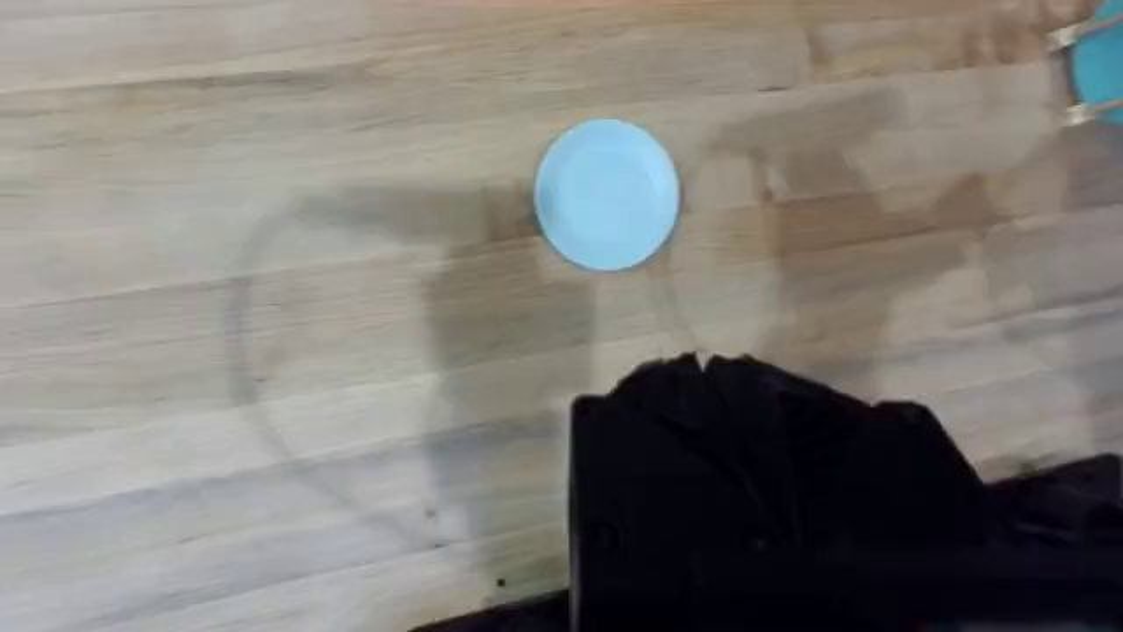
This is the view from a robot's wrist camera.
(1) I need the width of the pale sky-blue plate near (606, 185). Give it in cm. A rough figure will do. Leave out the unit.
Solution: 11
